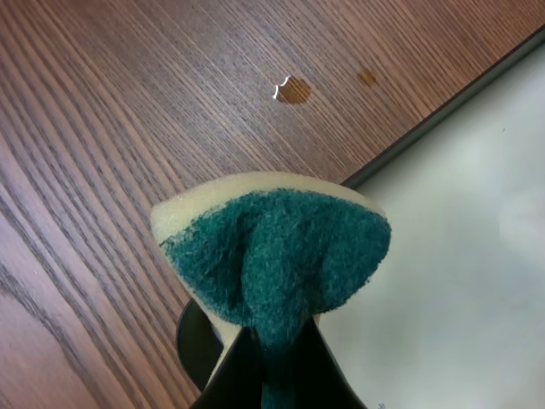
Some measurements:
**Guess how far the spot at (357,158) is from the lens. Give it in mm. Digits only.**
203

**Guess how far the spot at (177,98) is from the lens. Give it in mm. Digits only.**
208

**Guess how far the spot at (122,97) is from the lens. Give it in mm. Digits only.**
209

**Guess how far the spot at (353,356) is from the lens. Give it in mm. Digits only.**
196

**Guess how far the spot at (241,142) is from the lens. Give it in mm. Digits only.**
206

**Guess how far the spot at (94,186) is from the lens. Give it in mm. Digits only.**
207

